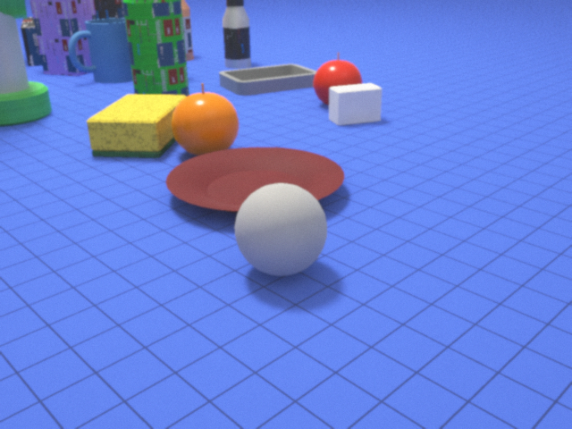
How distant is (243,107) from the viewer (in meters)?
0.741

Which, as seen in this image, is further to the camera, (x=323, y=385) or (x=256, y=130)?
(x=256, y=130)

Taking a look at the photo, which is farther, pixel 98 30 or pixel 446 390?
pixel 98 30

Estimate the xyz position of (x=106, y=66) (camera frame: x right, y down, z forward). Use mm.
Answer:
(-274, -226, 878)

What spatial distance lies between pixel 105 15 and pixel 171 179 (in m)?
0.640

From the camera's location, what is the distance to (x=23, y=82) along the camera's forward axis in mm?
693

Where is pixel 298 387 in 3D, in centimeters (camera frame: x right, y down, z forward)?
(0.6, 8.0, 26.7)

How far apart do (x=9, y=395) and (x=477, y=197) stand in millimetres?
359

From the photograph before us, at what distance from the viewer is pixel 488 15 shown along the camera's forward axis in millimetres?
1668

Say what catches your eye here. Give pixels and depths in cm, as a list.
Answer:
- bottle (236,36): 96.1 cm
- tray (266,83): 80.7 cm

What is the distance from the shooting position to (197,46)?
1225mm

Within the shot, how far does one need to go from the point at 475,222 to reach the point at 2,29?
56.2 centimetres

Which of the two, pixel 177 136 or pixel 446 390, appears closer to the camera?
pixel 446 390

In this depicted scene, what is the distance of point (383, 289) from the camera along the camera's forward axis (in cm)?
34.2

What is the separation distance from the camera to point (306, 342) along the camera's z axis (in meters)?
0.297

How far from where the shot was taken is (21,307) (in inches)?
13.03

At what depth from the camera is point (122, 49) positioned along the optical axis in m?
0.875

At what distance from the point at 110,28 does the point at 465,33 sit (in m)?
0.844
